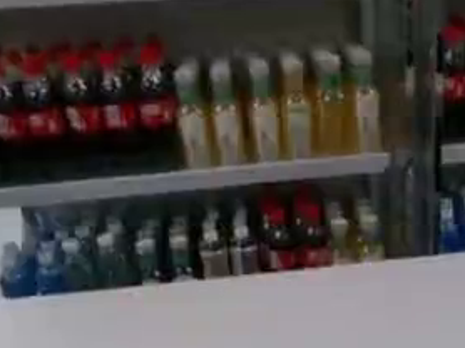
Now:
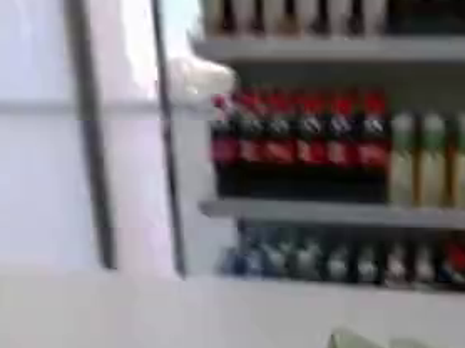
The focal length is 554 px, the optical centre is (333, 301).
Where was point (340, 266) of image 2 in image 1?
[149, 244]
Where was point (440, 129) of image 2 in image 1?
[228, 76]
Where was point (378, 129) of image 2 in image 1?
[156, 84]
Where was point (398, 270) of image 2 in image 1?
[213, 238]
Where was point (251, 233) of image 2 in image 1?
[42, 220]
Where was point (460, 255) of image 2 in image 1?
[276, 208]
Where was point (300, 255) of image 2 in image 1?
[101, 239]
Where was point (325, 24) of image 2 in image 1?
out of view
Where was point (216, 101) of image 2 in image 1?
out of view
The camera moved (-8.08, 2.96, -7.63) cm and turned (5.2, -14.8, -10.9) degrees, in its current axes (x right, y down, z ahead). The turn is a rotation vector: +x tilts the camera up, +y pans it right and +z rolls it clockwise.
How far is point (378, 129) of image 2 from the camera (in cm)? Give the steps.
In image 1: (156, 84)
Lens distortion: small
Without the rotation = (156, 84) rotated by (-5.2, 14.8, 10.9) degrees = (343, 133)
Disparity in x = 343 − 378 = -35 px
Pixels from centre = 343 − 333 = 10 px
Depth = (focal length × move right − pixels from centre × move ahead) / disparity = (554 × (-8.08) − 10 × (-7.63)) / (-35) = (-4476.32 − (-76.3)) / (-35) = -4400.02 / (-35) = 125.7 cm
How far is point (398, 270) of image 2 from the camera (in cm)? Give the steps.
In image 1: (213, 238)
Lens distortion: small
Without the rotation = (213, 238) rotated by (-5.2, 14.8, 10.9) degrees = (366, 282)
Disparity in x = 366 − 398 = -32 px
Pixels from centre = 366 − 333 = 33 px
Depth = (focal length × move right − pixels from centre × move ahead) / disparity = (554 × (-8.08) − 33 × (-7.63)) / (-32) = (-4476.32 − (-251.79)) / (-32) = -4224.53 / (-32) = 132.0 cm
